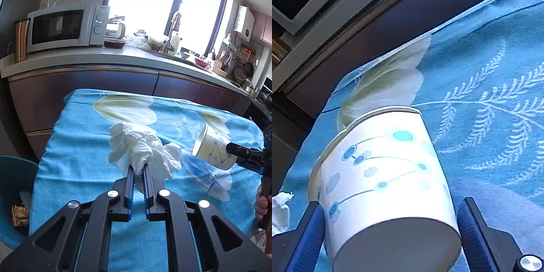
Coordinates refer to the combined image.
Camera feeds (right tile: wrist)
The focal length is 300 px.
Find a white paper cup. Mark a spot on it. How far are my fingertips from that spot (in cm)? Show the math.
Where the fingertips would meet: at (391, 216), depth ≈ 12.9 cm
White paper cup: at (388, 201), depth ≈ 10.6 cm
Ahead = object depth - fingertip depth = 10.6 - 12.9 = -2.3 cm
Right of the fingertips ≈ -0.2 cm
Down from the fingertips ≈ -1.2 cm
Straight-line distance = √(ahead² + right² + down²) = √((-2.3)² + (-0.2)² + (-1.2)²) = 2.6 cm
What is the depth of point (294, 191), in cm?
35.4
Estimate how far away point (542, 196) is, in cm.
13.0
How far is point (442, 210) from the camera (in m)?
0.108
